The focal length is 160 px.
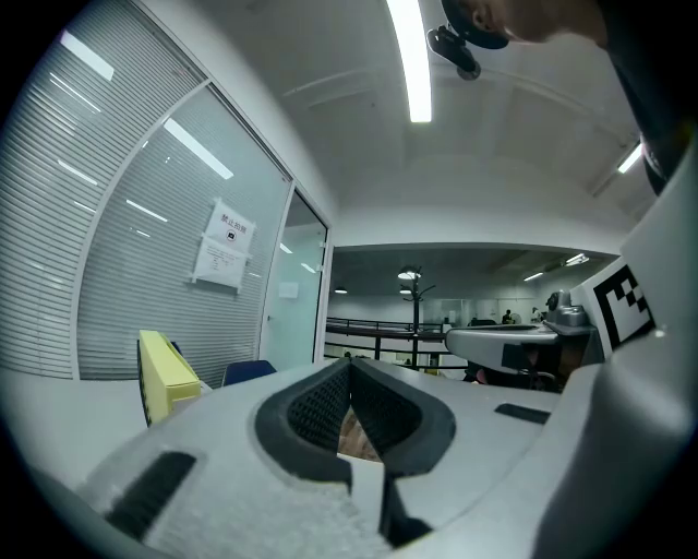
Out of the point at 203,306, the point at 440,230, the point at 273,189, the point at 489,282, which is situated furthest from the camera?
the point at 489,282

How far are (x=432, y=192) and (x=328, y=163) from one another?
162.0 centimetres

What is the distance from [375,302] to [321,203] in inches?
170.69

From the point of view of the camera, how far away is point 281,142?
1186 mm

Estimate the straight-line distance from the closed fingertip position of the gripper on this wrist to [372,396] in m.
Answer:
0.032

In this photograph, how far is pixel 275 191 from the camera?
47.76 inches

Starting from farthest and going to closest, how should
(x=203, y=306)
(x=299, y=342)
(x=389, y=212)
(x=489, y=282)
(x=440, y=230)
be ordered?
(x=489, y=282)
(x=389, y=212)
(x=440, y=230)
(x=299, y=342)
(x=203, y=306)

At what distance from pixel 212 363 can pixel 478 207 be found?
129.40 inches

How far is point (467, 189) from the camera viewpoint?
203.7cm

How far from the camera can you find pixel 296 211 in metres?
1.598

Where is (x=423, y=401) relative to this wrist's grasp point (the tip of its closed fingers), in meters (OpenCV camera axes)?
(0.024, 0.000, -0.052)

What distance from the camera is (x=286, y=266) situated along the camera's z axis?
4.887 ft

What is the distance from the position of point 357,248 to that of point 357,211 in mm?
617

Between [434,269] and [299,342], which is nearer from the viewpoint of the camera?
[299,342]

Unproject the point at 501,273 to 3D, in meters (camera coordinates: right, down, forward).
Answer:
(5.624, -0.182, 4.811)

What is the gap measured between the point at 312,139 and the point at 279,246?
4.992 ft

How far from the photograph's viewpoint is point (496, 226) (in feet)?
5.873

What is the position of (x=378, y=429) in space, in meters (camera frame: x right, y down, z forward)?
(0.017, 0.084, 0.072)

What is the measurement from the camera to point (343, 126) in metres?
1.776

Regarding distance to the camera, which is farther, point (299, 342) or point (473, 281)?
point (473, 281)

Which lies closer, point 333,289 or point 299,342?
point 299,342

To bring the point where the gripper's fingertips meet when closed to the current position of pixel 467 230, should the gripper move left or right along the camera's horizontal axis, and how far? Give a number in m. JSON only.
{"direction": "right", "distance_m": 1.594}

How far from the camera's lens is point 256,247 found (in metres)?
1.079

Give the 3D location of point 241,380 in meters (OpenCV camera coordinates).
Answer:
(-0.581, 0.553, 0.712)

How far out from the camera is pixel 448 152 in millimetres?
2113

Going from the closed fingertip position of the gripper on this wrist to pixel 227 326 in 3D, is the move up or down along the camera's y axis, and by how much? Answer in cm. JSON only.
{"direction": "down", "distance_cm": 24.3}

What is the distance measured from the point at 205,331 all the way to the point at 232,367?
0.248 m
